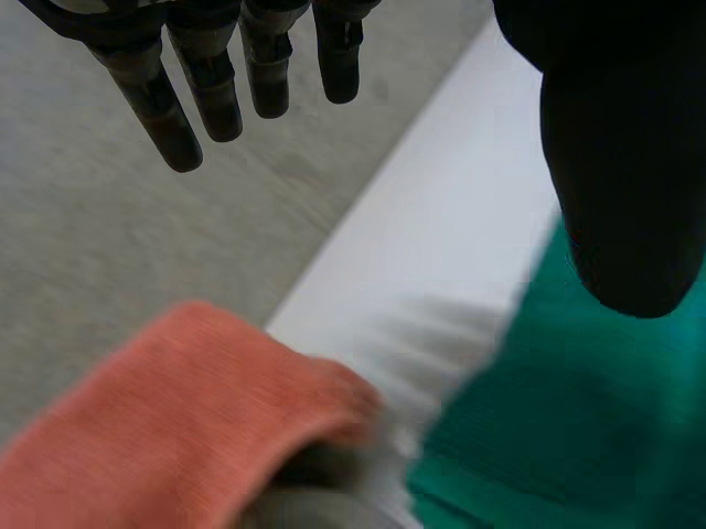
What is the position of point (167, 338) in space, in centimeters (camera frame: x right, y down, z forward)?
(-9.8, 3.7, 22.6)

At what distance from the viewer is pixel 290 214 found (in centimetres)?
59.5

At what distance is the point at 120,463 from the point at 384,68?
0.609 meters

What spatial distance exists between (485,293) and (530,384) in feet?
0.259

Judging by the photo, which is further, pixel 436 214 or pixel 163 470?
pixel 436 214

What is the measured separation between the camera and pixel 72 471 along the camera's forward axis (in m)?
0.191

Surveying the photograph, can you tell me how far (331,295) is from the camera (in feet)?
1.559

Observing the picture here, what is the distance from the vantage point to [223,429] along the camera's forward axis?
0.196 meters

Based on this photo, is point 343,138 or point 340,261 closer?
point 340,261

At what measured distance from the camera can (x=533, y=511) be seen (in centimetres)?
17.0

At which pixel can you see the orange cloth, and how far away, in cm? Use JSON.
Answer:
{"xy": [178, 419], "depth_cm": 20.5}

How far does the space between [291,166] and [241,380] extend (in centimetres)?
43.7

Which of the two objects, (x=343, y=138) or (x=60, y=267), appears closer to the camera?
(x=60, y=267)

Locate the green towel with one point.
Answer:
(562, 419)

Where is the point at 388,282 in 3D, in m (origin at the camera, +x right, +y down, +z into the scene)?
(0.031, 0.013, 0.388)

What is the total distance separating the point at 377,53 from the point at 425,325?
487 mm

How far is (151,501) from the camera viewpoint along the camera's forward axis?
0.185 meters

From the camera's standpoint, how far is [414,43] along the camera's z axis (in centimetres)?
66.0

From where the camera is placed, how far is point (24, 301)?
473 mm
